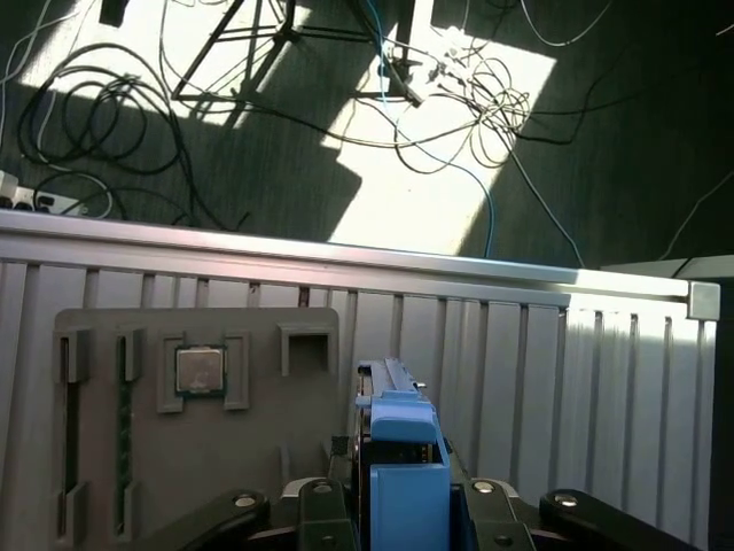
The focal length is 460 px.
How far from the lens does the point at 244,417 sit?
0.347 metres

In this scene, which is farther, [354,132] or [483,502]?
[354,132]

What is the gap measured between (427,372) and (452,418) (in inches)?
1.85

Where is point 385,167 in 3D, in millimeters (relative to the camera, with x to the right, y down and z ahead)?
(53, -324, 1285)

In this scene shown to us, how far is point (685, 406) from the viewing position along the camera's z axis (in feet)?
1.473

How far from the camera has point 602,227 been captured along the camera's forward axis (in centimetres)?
142.6

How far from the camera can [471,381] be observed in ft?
1.314

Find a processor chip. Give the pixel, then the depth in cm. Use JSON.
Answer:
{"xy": [202, 370], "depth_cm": 33.2}

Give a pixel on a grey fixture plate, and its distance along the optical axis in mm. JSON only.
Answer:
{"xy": [127, 459], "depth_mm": 323}

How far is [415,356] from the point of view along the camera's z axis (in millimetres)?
391

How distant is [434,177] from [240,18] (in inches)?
26.72

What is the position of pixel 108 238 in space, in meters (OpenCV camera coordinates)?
(-0.196, -0.033, 0.341)

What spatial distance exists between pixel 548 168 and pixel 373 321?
1.214m

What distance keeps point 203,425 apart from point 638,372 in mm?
401

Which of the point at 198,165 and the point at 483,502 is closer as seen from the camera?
the point at 483,502

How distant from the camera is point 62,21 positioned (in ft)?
3.639

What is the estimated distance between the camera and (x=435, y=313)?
396 mm

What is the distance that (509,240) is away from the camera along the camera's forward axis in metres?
1.364

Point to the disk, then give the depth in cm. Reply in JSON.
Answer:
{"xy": [403, 454], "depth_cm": 12.5}

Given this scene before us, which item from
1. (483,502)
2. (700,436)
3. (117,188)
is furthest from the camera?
(117,188)
